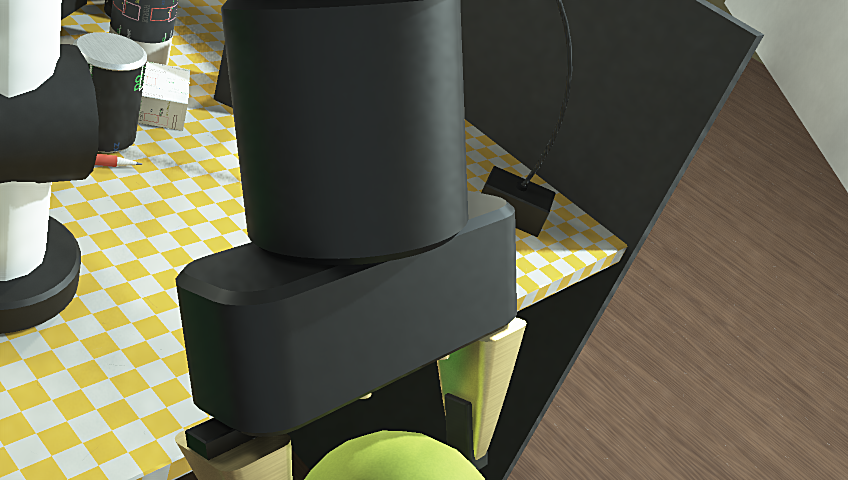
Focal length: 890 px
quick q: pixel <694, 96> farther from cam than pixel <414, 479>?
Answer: yes
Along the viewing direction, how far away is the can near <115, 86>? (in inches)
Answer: About 36.1 inches.
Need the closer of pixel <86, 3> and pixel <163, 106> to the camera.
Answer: Pixel <163, 106> is closer.
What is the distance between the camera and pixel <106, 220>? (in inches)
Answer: Roughly 34.8 inches.
